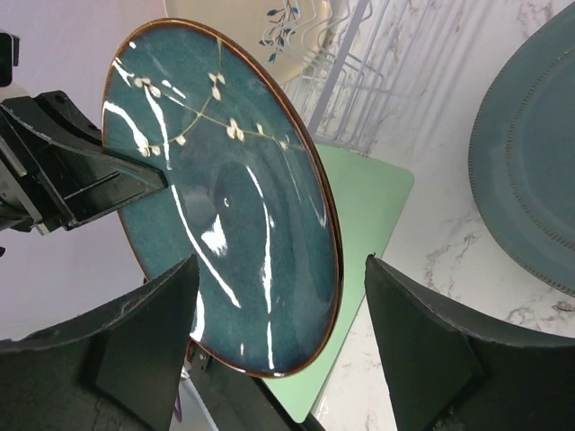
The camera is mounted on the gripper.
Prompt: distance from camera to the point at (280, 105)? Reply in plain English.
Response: Relative to the camera, the point at (280, 105) sits at a depth of 0.143m.

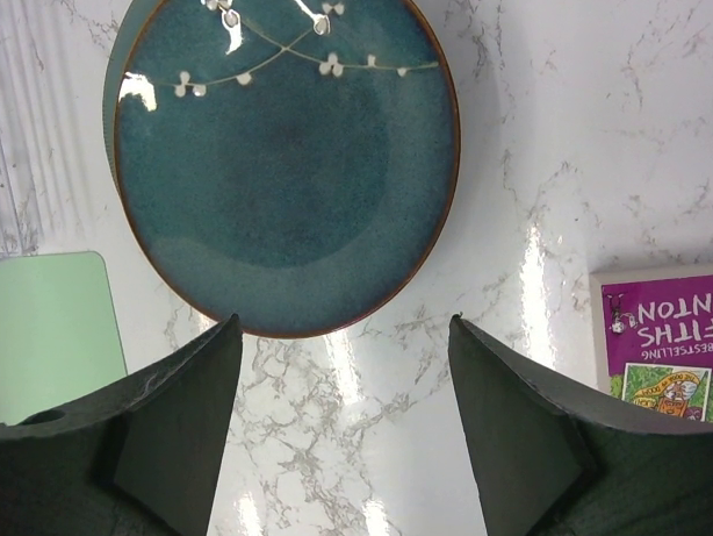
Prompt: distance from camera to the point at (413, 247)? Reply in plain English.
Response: Relative to the camera, the point at (413, 247) sits at a depth of 0.238m.

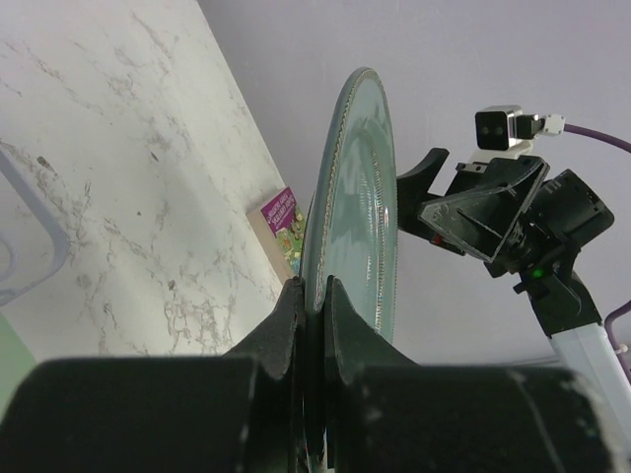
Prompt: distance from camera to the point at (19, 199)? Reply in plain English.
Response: Relative to the camera, the point at (19, 199) sits at a depth of 0.301m.

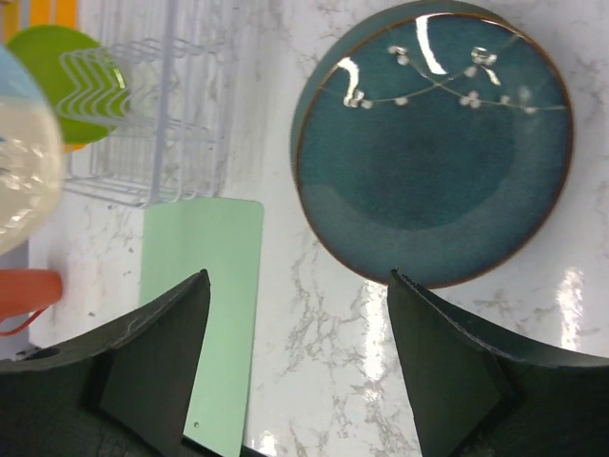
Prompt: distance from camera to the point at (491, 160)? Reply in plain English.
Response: Relative to the camera, the point at (491, 160) sits at a depth of 0.275m.

